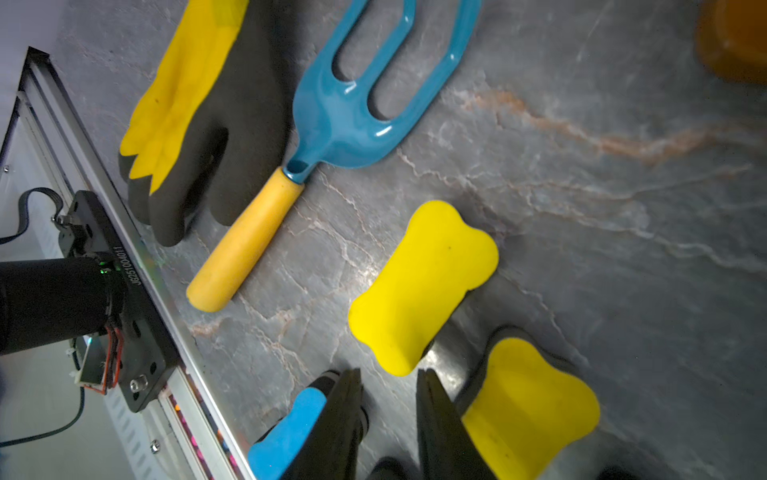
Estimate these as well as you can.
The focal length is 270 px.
Q: Which way and how far, horizontally and vertically, to line the fingers up with the yellow eraser seen at <443, 261>? Use metres. No need to be exact. Use signs: + is right and up.
A: [0.02, 0.03]
